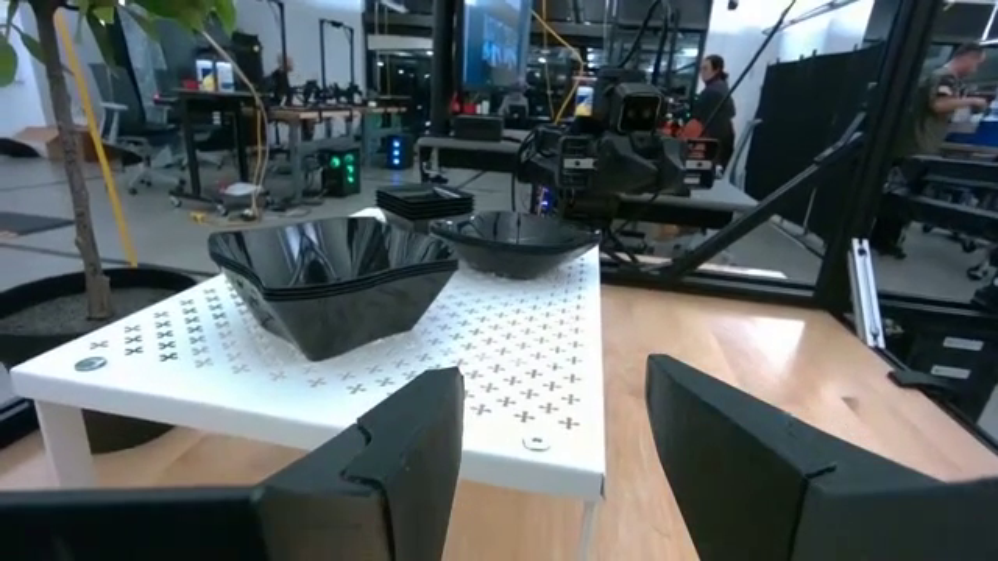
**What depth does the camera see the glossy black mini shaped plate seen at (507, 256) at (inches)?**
Around 12.6 inches.

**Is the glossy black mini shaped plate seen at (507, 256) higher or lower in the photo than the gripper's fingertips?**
Higher.

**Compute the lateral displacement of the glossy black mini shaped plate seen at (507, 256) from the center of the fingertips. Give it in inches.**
Left by 0.3 inches.

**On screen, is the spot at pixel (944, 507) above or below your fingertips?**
Below.

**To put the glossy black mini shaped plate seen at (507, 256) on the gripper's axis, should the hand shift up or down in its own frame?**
Down.

